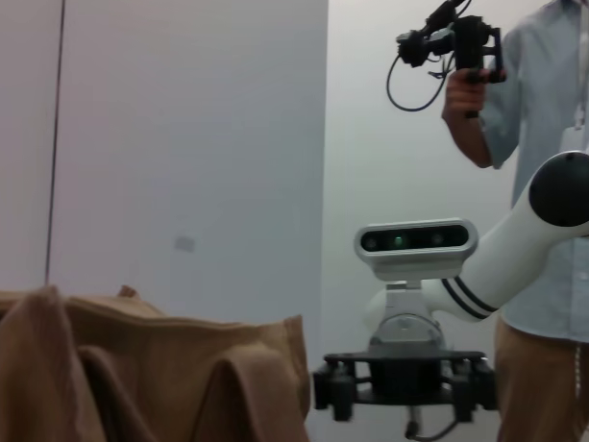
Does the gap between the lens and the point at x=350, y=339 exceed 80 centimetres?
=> yes
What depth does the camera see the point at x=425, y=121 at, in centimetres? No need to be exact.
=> Estimated at 181 centimetres.
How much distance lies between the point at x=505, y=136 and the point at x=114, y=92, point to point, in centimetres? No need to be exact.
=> 66 centimetres
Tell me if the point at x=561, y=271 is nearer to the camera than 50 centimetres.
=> no
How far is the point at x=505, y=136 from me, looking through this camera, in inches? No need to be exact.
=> Somewhere near 41 inches.
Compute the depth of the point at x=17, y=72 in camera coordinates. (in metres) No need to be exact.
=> I'd estimate 0.80 metres.
